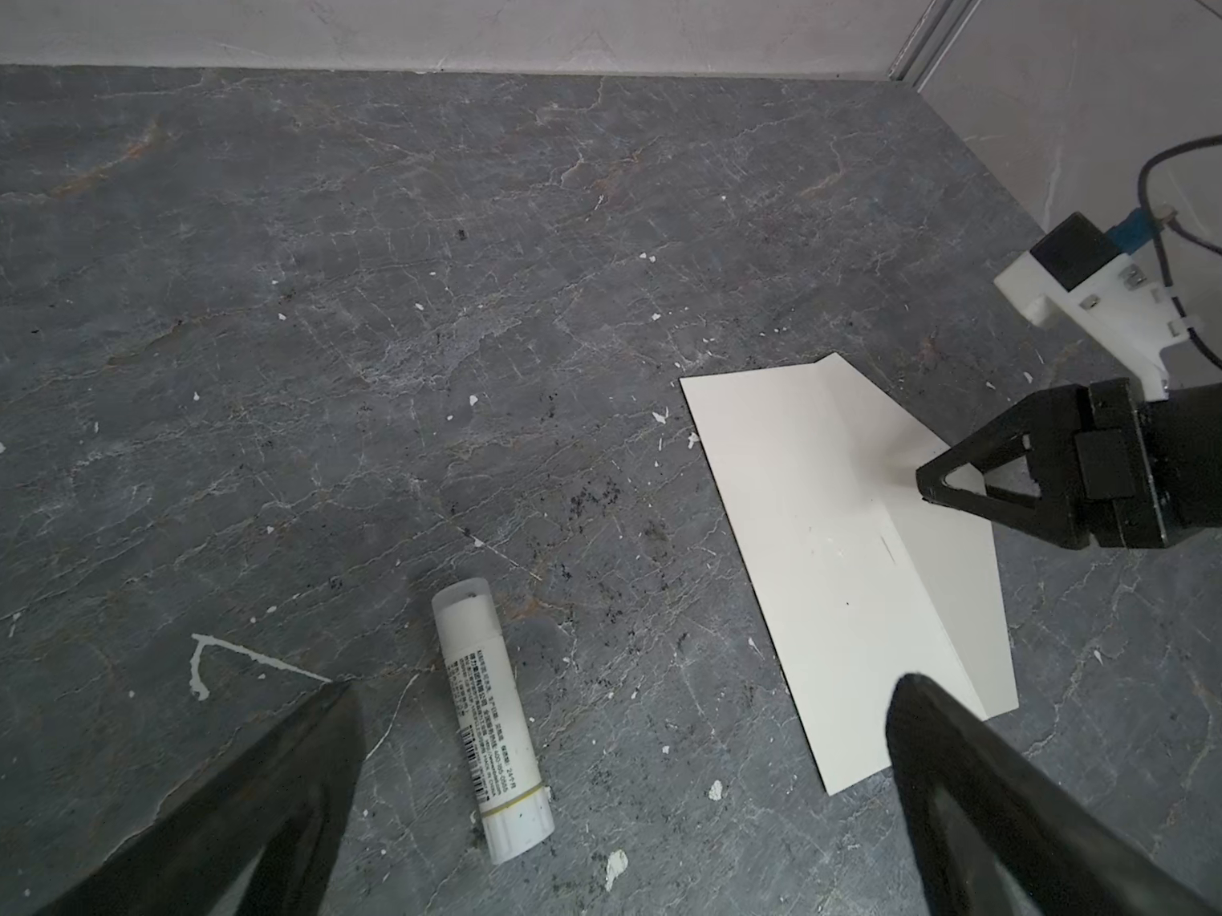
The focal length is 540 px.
The breadth of the white glue stick seen at x=493, y=728 is about 26 millimetres.
The z-distance from the camera to the white glue stick seen at x=493, y=728 is 212 millimetres.
